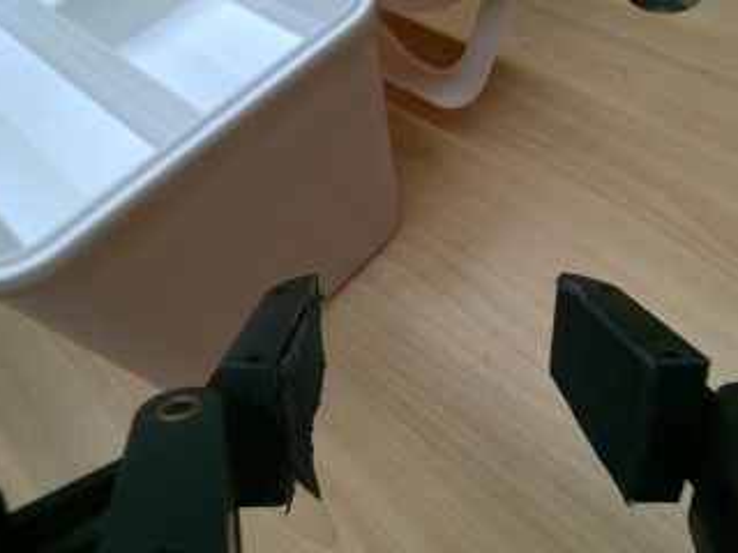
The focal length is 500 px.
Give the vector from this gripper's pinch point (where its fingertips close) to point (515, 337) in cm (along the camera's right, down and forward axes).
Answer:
(5.4, 2.2, 12.2)

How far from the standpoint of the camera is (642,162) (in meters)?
0.27

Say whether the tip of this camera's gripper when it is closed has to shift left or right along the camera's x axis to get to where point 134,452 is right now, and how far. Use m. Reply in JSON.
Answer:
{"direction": "left", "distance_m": 0.042}

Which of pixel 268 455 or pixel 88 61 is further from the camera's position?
pixel 88 61

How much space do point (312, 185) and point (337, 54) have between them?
0.163ft

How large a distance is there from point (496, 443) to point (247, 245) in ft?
0.43

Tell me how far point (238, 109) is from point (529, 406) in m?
0.17

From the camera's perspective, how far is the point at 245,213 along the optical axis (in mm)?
174

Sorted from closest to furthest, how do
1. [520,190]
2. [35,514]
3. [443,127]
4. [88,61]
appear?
[35,514] < [88,61] < [520,190] < [443,127]

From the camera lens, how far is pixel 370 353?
0.24 m

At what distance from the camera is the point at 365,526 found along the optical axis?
20.4 centimetres

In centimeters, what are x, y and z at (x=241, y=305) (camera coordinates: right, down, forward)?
(-5.1, 1.1, 20.3)

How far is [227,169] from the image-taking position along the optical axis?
15.6cm

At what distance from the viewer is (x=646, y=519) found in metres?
0.19

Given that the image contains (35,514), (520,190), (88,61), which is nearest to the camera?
(35,514)

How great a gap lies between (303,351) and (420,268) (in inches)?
7.08

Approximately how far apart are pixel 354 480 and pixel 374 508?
0.01m

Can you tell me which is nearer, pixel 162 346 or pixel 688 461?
pixel 688 461

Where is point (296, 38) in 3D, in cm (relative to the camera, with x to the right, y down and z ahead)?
(-2.9, -9.5, 20.1)

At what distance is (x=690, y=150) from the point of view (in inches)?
10.63

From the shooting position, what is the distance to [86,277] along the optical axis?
142 mm

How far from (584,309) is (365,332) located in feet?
0.55

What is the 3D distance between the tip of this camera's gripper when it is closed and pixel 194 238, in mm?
89

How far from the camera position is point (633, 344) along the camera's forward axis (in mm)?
72

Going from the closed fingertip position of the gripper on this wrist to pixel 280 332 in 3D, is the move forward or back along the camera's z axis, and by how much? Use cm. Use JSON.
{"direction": "back", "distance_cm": 2.9}

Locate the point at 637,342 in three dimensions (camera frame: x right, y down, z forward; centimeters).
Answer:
(4.0, 1.0, 7.2)

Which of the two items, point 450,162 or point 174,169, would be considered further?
point 450,162
